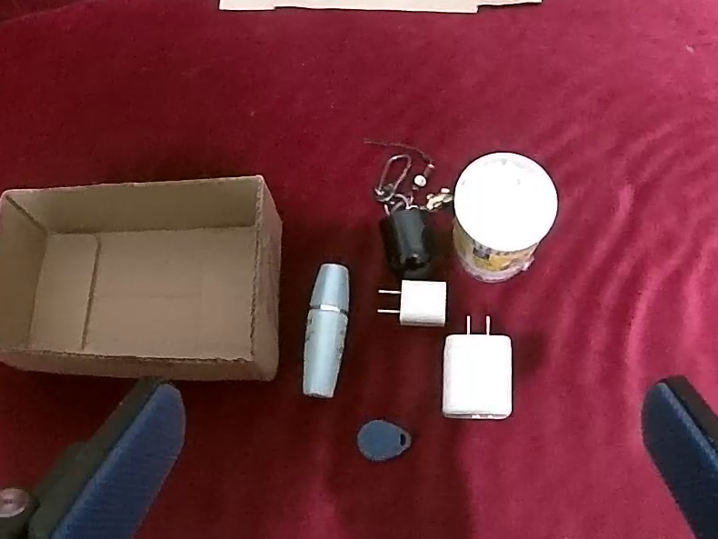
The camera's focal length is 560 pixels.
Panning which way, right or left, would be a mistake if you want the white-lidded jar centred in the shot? left
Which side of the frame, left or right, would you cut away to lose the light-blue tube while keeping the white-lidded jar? left
